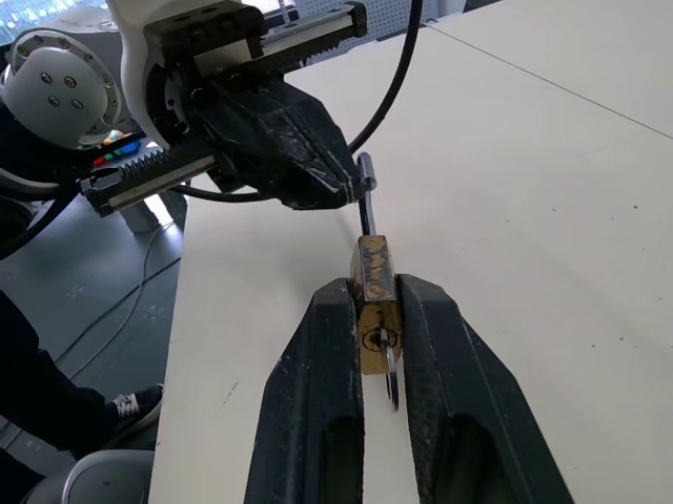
Can you estimate how far the point at (53, 111) is from the point at (257, 97)? [centimeters] 13.0 cm
Are the camera and the point at (628, 117) separated by more than 10 cm? Yes or no? yes
Out of the point at (526, 253) and the point at (65, 487), which one is the farther away? the point at (65, 487)
In this picture, how far from the camera is the point at (265, 296)? [centimeters] 26.5 cm
What's the camera's distance to the point at (257, 97)? [centimeters] 13.9 cm
